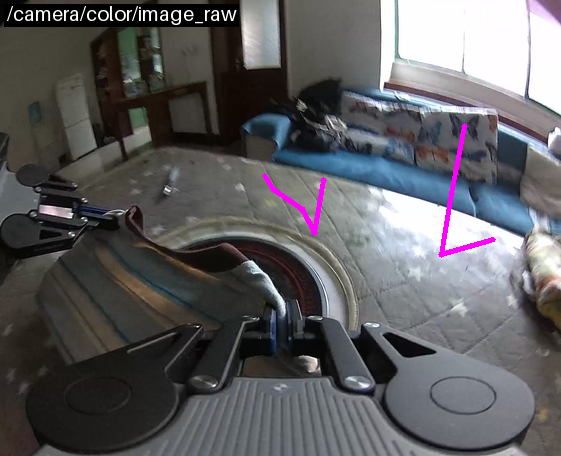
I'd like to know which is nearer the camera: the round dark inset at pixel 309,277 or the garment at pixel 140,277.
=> The garment.
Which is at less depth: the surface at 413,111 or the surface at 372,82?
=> The surface at 413,111.
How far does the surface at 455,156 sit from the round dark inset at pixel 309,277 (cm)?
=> 156.0 cm.
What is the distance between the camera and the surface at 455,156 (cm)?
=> 128.9 cm.
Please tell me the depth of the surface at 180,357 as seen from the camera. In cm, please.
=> 6.7 cm.
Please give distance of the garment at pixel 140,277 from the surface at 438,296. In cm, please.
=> 33.1 cm.
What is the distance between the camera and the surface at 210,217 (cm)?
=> 40.4 cm.
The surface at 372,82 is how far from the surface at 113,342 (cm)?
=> 205.5 cm.
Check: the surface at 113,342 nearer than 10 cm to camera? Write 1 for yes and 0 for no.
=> 0
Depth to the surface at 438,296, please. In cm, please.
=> 26.3 cm.
